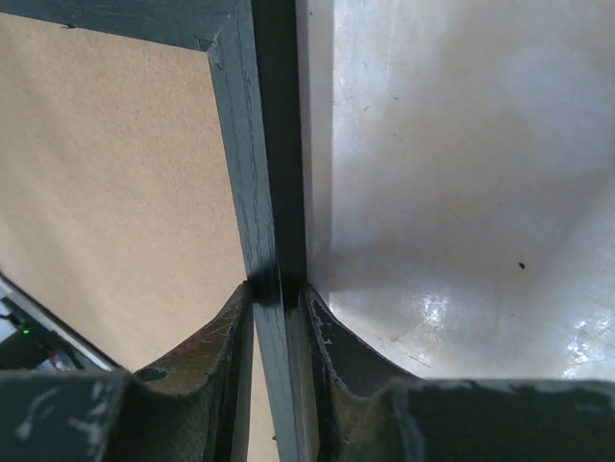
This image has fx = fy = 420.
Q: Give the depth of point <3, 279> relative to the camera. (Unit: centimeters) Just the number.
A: 51
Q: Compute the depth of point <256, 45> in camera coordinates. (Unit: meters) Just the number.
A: 0.09
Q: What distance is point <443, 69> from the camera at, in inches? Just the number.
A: 3
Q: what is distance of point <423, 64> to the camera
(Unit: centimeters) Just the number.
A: 8
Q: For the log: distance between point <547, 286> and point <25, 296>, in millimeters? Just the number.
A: 568
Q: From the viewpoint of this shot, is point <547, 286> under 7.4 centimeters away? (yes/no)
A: no
